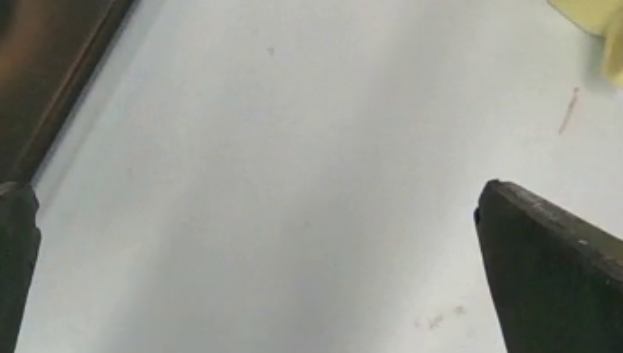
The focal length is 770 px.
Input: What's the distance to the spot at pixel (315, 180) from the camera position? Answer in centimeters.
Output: Approximately 34 centimeters.
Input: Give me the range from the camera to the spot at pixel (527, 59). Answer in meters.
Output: Approximately 0.36 meters.
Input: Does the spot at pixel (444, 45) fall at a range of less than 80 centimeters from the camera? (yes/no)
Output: Yes.
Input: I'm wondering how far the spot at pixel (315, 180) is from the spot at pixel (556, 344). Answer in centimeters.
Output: Approximately 22 centimeters.
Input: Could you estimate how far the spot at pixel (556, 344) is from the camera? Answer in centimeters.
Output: Approximately 12 centimeters.
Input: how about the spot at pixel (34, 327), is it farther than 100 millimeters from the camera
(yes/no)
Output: Yes.
